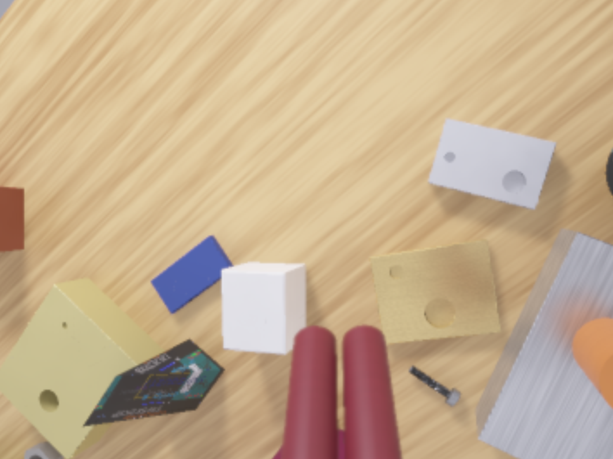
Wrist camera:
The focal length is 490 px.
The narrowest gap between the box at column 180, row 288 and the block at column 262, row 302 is 1.0cm.
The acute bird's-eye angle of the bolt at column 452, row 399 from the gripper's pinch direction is 32 deg.
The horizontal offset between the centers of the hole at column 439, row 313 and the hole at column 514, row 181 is 9.0cm.
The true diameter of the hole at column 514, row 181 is 1.3cm.
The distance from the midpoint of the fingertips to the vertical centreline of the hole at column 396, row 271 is 1.6cm.
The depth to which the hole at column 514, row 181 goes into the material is 0.6cm.
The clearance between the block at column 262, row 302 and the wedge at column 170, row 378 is 3.5cm.
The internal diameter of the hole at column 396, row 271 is 0.9cm.
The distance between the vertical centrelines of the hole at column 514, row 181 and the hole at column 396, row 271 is 8.7cm.
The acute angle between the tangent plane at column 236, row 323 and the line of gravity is 90 deg.
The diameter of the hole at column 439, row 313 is 1.9cm.
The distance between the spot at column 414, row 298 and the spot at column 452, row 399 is 6.7cm.
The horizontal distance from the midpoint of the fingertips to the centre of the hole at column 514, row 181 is 7.1cm.
